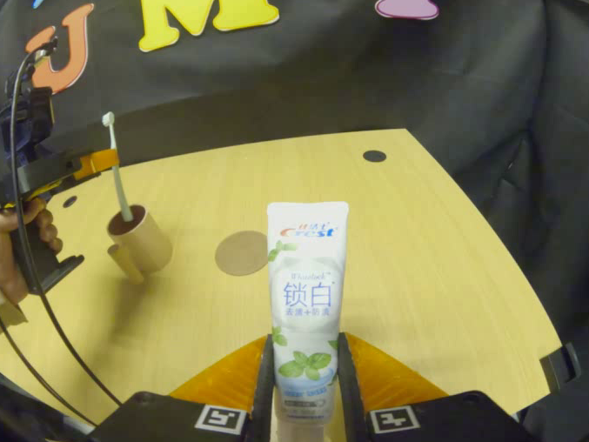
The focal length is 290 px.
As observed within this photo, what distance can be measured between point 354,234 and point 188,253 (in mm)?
288

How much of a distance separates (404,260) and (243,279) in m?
0.249

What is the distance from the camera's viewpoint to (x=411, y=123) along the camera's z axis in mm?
668

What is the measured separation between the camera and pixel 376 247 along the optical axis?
43.3cm

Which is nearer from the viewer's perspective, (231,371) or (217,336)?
(231,371)

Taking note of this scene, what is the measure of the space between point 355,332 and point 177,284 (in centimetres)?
28.3

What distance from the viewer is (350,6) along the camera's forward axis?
445 millimetres

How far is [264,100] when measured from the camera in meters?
0.630

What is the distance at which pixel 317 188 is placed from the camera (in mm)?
555

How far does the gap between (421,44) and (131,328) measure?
0.890m

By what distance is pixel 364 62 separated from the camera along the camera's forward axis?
552mm

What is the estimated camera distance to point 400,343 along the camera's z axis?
0.309 metres

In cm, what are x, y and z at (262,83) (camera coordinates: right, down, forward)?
(-8.2, -37.4, 59.5)

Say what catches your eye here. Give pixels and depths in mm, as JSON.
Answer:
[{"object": "coaster", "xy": [241, 252], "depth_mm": 451}, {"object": "toothpaste", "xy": [306, 295], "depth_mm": 116}, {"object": "cup", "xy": [140, 238], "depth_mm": 390}, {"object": "wooden desktop", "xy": [431, 260], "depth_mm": 399}]

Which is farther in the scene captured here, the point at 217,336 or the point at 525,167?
the point at 525,167

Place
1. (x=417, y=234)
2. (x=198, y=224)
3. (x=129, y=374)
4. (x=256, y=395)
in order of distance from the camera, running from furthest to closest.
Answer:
(x=198, y=224), (x=417, y=234), (x=129, y=374), (x=256, y=395)

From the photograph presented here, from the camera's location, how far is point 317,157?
0.642 metres

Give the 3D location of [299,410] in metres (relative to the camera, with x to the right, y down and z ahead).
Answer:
(0.001, 0.111, 0.113)
